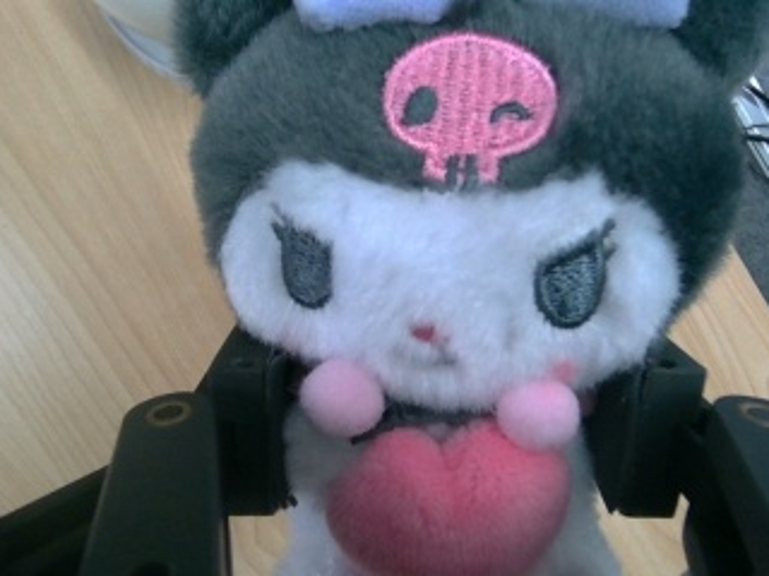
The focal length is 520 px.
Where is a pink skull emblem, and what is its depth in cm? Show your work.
Location: (472, 90)
Opposite edges: (417, 148), (524, 48)
Span in pixels = √((524 - 417)² + (148 - 48)²) = 146 px
Real span ≈ 1.7 cm
Distance from the camera = focal length · real span / span in pixels = 520 · 1.7 / 146 = 6.1 cm
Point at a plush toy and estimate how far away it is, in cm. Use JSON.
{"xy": [467, 157], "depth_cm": 6.4}
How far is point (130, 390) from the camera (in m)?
0.304
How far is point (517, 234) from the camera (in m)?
0.066
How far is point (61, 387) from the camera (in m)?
0.299
